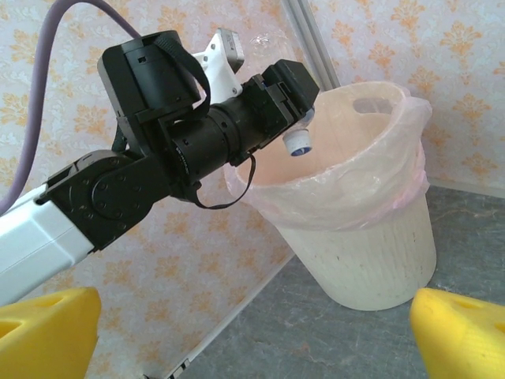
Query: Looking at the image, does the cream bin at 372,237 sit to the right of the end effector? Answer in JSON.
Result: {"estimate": true}
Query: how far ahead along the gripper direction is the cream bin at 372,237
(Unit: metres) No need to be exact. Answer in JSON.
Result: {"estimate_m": 0.27}
